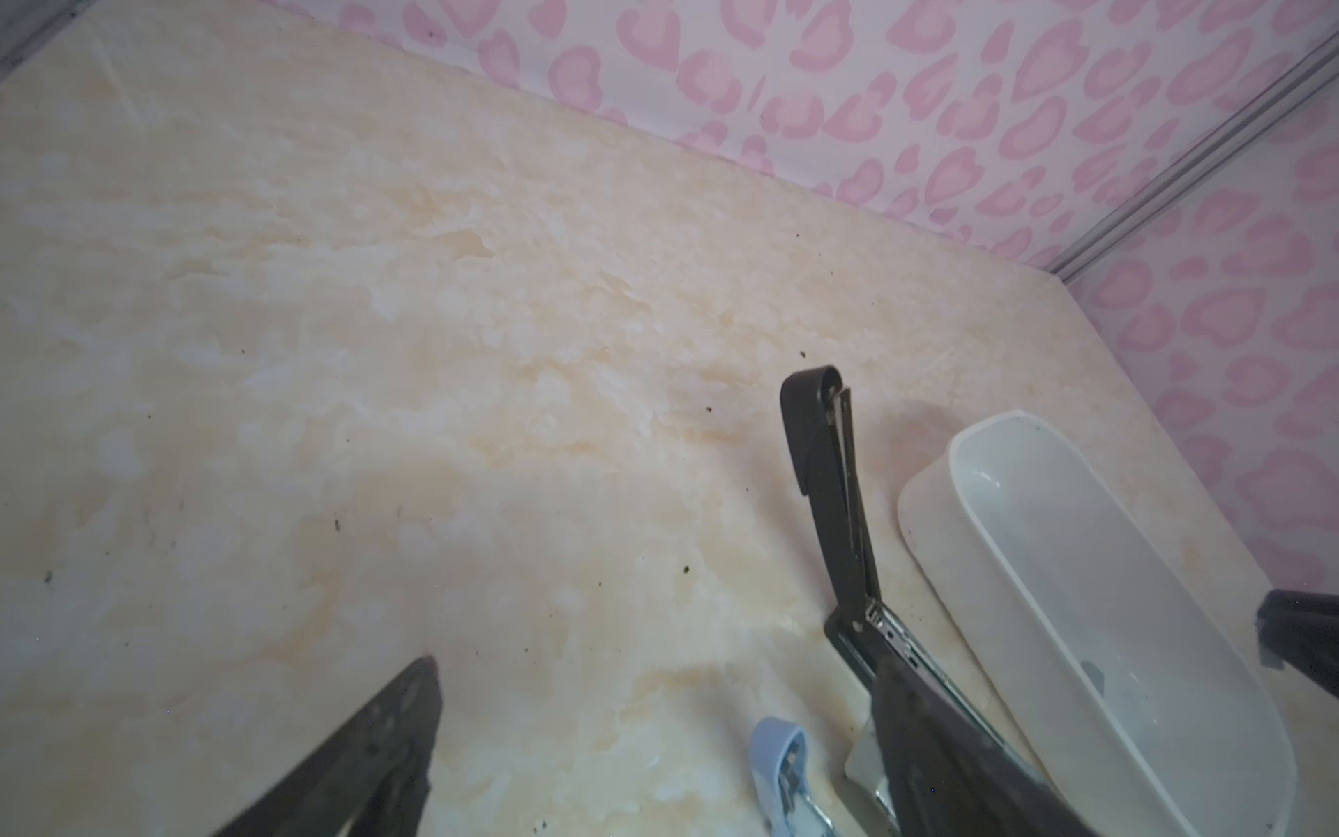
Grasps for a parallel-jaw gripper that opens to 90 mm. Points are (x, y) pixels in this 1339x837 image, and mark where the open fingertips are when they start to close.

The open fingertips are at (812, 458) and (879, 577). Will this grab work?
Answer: No

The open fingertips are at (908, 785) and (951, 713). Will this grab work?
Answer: No

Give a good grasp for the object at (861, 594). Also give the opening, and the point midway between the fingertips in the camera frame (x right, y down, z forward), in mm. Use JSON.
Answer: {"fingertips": [[818, 570], [868, 495]], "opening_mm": 66, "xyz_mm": [109, 59, 262]}

